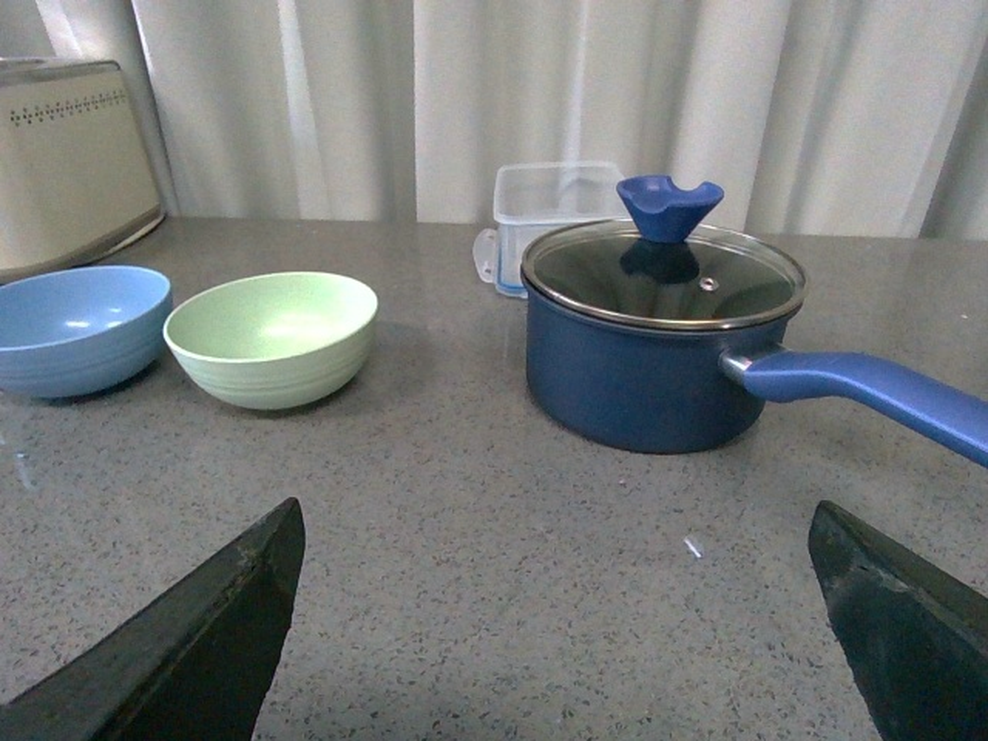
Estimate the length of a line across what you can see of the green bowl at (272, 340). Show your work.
Actual size: about 12.7 cm
Edge pixels: (165, 340), (372, 340)
Apparent size = 372 - 165 = 207 px
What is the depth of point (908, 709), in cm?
8.0
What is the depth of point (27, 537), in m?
0.31
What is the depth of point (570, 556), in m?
0.30
